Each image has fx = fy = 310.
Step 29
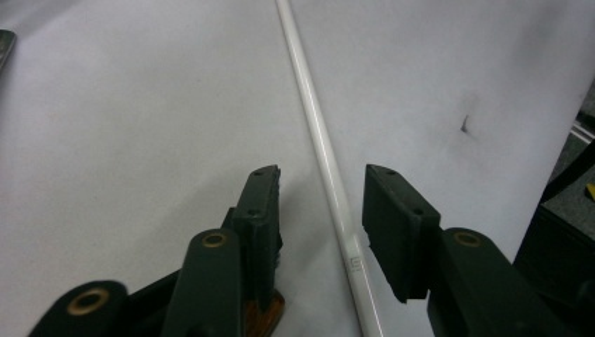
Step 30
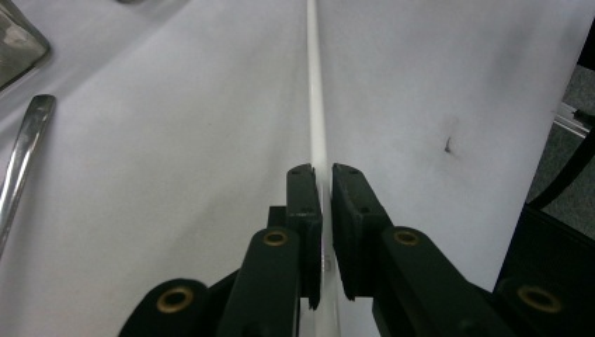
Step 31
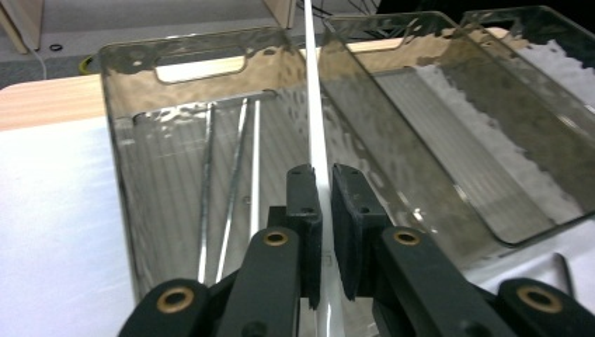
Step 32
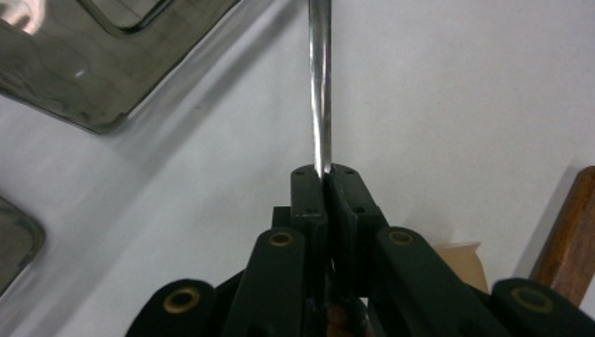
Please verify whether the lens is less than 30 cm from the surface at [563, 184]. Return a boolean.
True
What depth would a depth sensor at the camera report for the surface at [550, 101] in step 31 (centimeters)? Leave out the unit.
30.3
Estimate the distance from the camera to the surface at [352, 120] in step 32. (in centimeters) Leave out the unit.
13.0
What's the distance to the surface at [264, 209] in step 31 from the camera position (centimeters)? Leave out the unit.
25.1
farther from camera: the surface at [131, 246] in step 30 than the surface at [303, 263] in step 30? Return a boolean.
True
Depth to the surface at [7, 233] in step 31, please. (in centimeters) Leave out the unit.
21.5
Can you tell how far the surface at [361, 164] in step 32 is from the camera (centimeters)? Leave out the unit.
12.7
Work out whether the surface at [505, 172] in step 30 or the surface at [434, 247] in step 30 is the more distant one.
surface at [505, 172] in step 30
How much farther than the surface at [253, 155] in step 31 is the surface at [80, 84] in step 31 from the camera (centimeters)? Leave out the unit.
5.6
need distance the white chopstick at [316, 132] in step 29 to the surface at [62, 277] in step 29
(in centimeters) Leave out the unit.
10.9
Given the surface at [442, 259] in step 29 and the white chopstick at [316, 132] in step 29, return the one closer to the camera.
surface at [442, 259] in step 29
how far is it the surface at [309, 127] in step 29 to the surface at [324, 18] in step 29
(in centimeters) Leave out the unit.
6.1
